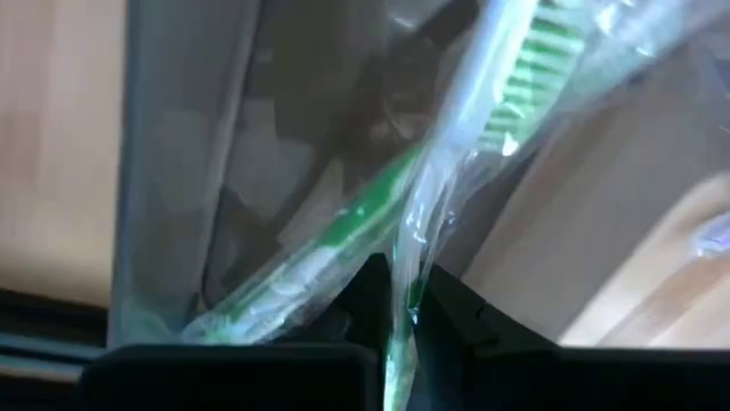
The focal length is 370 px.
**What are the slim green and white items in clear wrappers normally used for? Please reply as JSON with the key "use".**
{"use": "brushing teeth"}

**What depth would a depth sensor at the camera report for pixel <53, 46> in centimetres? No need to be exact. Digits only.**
11

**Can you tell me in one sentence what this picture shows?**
Green and white toothbrushes in clear plastic wrappers cross over each other above a greyish container, with black gripper parts along the bottom edge and light wood-coloured surfaces around.

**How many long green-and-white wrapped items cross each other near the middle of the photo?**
Two

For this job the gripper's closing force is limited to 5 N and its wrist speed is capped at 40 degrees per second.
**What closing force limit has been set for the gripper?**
The gripper's closing force is limited to 5 N.

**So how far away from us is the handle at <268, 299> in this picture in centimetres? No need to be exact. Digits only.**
16

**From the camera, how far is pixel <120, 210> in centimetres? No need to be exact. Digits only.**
14

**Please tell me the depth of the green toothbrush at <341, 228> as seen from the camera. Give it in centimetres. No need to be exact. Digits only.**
15

